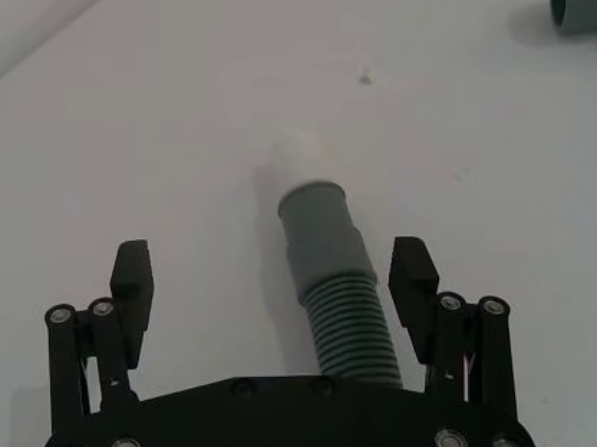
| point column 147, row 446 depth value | 95 mm |
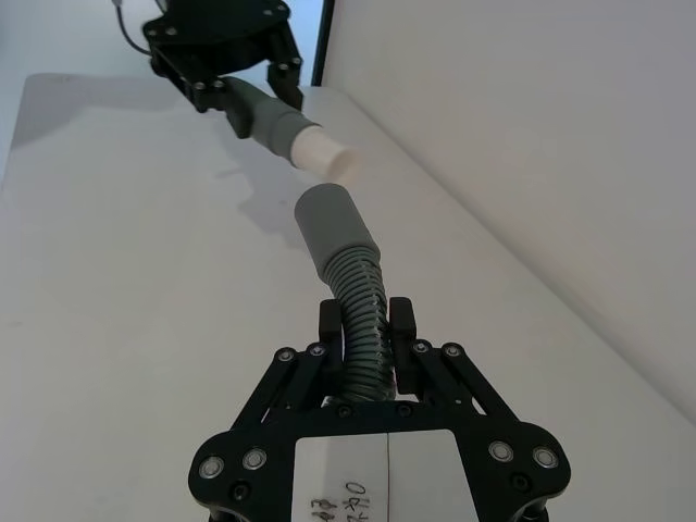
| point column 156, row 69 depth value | 251 mm |
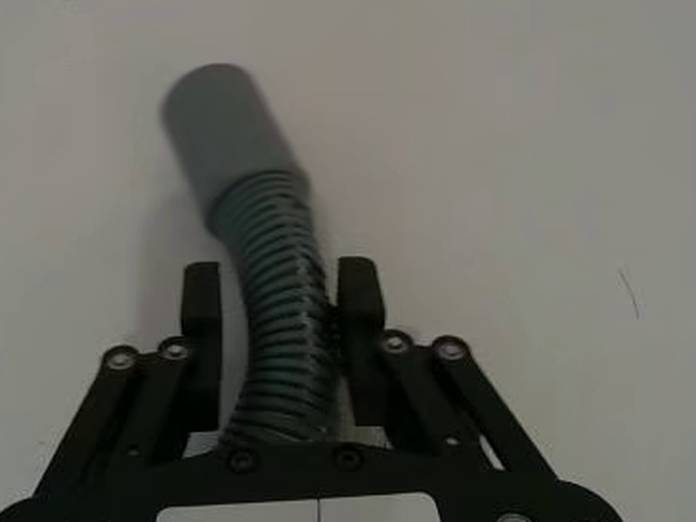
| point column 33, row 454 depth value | 154 mm |
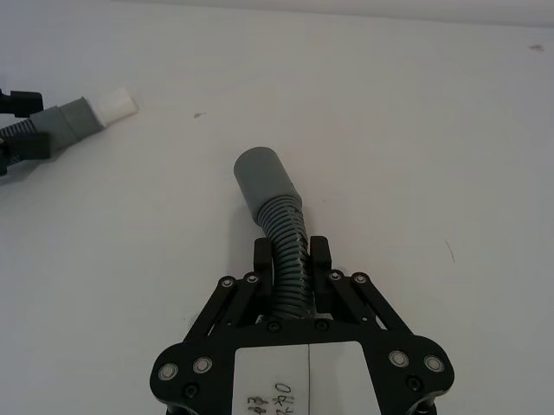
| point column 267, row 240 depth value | 163 mm |
